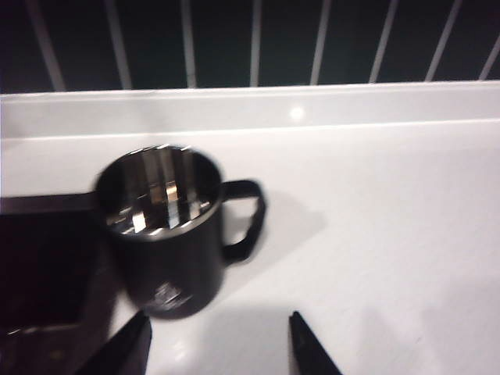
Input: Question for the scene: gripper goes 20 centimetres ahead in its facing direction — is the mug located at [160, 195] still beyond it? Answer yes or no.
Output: no
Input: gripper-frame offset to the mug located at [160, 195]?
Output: 6.9 centimetres to the left, 7.2 centimetres down, 17.2 centimetres forward
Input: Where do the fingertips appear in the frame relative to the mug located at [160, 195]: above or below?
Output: below
